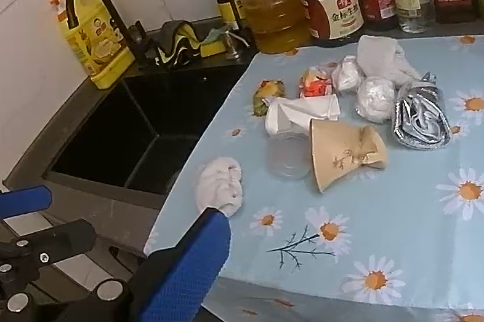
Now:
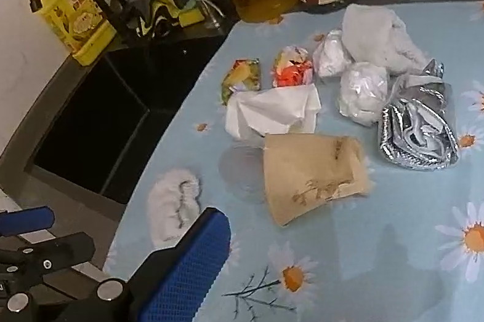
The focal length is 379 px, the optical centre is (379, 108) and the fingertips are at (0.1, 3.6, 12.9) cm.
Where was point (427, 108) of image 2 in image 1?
[427, 100]
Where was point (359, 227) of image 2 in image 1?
[378, 191]
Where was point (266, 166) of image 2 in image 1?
[313, 140]
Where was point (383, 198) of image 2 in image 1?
[395, 170]
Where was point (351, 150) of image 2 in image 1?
[372, 132]
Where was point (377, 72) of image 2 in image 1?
[386, 83]
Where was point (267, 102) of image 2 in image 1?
[299, 106]
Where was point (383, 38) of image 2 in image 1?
[389, 60]
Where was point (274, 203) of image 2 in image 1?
[318, 169]
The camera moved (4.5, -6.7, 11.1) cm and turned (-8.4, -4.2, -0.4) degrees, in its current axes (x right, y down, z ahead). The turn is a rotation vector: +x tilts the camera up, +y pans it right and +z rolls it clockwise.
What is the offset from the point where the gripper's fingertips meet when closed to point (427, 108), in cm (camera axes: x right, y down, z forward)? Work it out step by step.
Same point in image 1: (427, 100)
Lens distortion: small
Corrected for the turn = (427, 100) rotated by (8.4, 4.2, 0.4) degrees = (457, 44)
Shift in y = 44 − 108 = -64 px
Pixels from centre = 44 − 108 = -64 px
Depth = (focal length × move down − pixels from centre × move ahead) ÷ shift = (379 × (-6.7) − (-64) × 11.1) ÷ (-64) = (-2539.3 − (-710.4)) ÷ (-64) = -1828.9 ÷ (-64) = 28.6 cm
Right of the camera = (x − centre x) × depth ÷ focal length = (427 − 379) × 28.6 ÷ 379 = 3.6 cm
Down from the camera = (y − centre y) × depth ÷ focal length = (108 − 108) × 28.6 ÷ 379 = 0.0 cm
Offset = (right, down, depth) − fingertips = (3.6, 0.0, 28.6) − (0.1, 3.6, 12.9) = (3.5, -3.6, 15.7) cm
Is that point where the fingertips would close? no
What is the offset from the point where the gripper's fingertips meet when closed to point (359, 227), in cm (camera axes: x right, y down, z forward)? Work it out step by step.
Same point in image 1: (378, 191)
Lens distortion: small
Corrected for the turn = (378, 191) rotated by (8.4, 4.2, 0.4) degrees = (405, 134)
Shift in y = 134 − 227 = -93 px
Pixels from centre = 134 − 108 = 26 px
Depth = (focal length × move down − pixels from centre × move ahead) ÷ shift = (379 × (-6.7) − 26 × 11.1) ÷ (-93) = (-2539.3 − 288.6) ÷ (-93) = -2827.9 ÷ (-93) = 30.4 cm
Right of the camera ≈ -1.7 cm
Down from the camera ≈ 9.9 cm
Offset = (right, down, depth) − fingertips = (-1.7, 9.9, 30.4) − (0.1, 3.6, 12.9) = (-1.8, 6.3, 17.5) cm
Is that point where the fingertips would close? no
